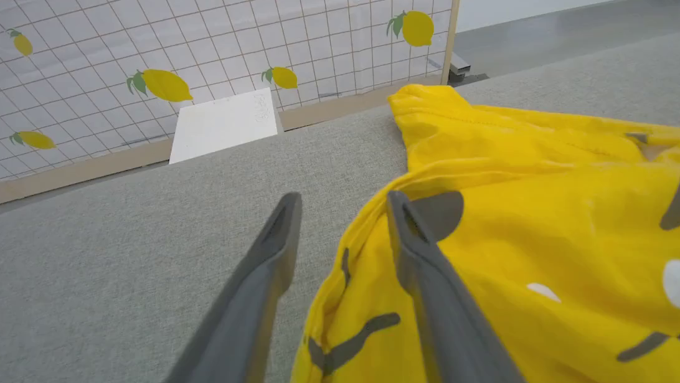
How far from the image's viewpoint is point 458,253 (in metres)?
0.129

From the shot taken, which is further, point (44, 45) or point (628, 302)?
point (44, 45)

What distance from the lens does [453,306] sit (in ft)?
0.221

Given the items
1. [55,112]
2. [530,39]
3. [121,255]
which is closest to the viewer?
[121,255]

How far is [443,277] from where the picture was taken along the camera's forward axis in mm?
74

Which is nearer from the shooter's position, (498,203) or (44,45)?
(498,203)

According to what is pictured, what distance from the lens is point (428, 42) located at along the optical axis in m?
0.741

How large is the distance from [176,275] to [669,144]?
293mm

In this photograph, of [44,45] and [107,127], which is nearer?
[44,45]

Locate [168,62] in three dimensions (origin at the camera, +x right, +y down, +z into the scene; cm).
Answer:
(-36.3, -27.3, 61.8)

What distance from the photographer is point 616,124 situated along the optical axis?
0.184m

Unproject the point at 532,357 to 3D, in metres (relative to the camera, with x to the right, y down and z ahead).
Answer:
(0.070, 0.060, 0.111)

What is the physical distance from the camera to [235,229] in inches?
7.51

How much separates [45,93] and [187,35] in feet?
1.076

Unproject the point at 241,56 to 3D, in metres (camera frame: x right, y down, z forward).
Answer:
(-0.217, -0.298, 0.650)

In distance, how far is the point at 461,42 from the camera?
1.004 m

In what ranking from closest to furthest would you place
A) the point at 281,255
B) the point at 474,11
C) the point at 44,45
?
1. the point at 281,255
2. the point at 44,45
3. the point at 474,11

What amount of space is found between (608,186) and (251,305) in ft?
0.487

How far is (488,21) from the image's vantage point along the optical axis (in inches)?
36.98

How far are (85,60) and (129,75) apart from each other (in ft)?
0.263

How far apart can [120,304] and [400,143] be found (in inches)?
8.06

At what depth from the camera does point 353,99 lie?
2.653 ft

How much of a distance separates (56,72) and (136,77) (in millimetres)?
145
